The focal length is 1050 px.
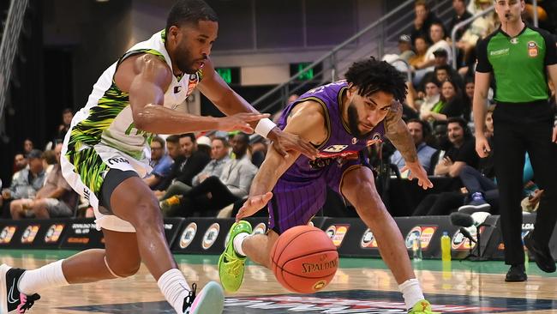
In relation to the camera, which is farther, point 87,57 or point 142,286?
point 87,57

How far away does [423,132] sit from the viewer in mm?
13000

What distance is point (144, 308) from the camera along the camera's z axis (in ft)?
23.7

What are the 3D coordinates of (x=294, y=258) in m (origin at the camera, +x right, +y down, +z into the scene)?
(0.09, 0.55, 5.75)

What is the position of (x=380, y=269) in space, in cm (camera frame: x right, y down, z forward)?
(101, 111, 1036)

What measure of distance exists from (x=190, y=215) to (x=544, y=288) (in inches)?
299

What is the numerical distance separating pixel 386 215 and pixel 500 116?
2.76 m

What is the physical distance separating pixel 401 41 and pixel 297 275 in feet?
43.5

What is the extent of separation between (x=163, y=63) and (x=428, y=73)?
418 inches

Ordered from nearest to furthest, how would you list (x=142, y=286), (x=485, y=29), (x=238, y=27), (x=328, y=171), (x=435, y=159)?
1. (x=328, y=171)
2. (x=142, y=286)
3. (x=435, y=159)
4. (x=485, y=29)
5. (x=238, y=27)

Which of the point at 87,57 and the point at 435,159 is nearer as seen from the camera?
the point at 435,159

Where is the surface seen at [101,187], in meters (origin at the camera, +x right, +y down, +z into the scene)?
(-0.92, 0.16, 5.46)

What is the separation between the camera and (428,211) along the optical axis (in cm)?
1204

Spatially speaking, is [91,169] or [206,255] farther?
[206,255]

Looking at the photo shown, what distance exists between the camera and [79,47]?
25.9 meters

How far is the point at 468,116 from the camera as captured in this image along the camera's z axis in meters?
14.3

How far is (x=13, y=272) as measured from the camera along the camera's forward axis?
6402 millimetres

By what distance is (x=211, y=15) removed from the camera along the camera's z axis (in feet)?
18.1

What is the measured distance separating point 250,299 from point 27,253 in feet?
27.1

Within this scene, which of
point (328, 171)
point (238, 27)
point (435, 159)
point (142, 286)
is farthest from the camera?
point (238, 27)

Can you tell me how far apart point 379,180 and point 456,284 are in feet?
12.1

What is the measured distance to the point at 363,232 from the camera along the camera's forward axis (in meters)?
12.2

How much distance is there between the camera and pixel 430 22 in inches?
696
